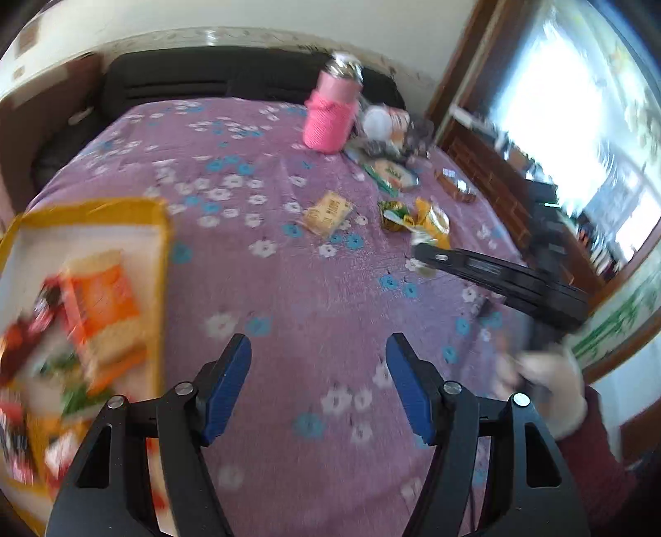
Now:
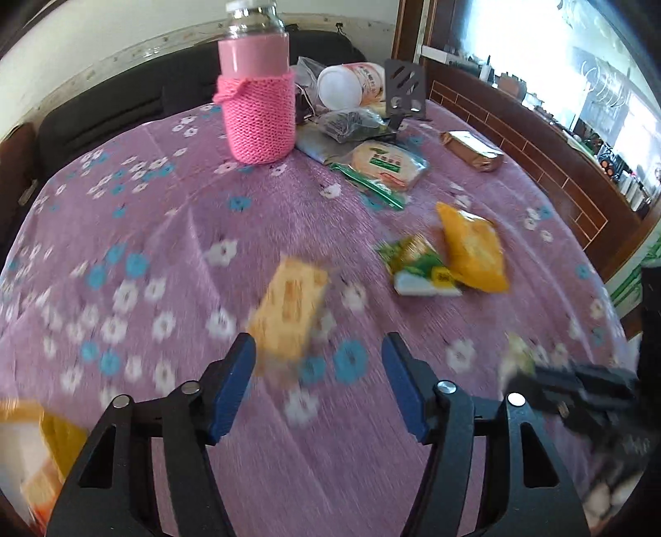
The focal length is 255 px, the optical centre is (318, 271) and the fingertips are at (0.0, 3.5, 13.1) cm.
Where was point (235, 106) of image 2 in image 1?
[319, 113]
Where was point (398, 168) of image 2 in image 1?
[400, 177]
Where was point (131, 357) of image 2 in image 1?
[230, 208]
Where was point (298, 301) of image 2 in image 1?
[335, 208]
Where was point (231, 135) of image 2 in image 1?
[310, 129]
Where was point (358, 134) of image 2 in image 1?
[382, 155]
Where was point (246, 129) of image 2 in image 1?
[321, 128]
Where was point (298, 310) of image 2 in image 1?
[335, 211]
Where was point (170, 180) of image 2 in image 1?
[261, 140]
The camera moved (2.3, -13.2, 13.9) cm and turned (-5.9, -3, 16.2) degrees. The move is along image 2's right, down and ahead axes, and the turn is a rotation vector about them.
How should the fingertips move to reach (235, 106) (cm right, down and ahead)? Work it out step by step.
Same point in image 1: (319, 113)
Lens distortion: too large to triangulate
Estimated depth ≈ 19.8 cm
Right of the camera ≈ -7.9 cm
Down from the camera ≈ -15.7 cm
From the fingertips = (right, down, depth) - fingertips = (-7.9, -15.7, 19.8) - (0.0, 3.5, 13.1) = (-7.9, -19.2, 6.7) cm
Between the fingers? no
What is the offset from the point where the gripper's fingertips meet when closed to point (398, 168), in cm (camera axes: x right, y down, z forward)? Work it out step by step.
Same point in image 1: (400, 177)
Lens distortion: too large to triangulate
Estimated depth ≈ 24.3 cm
Right of the camera ≈ 8.5 cm
Down from the camera ≈ -10.8 cm
From the fingertips = (right, down, depth) - fingertips = (8.5, -10.8, 24.3) - (0.0, 3.5, 13.1) = (8.5, -14.3, 11.2) cm
Between the fingers? no
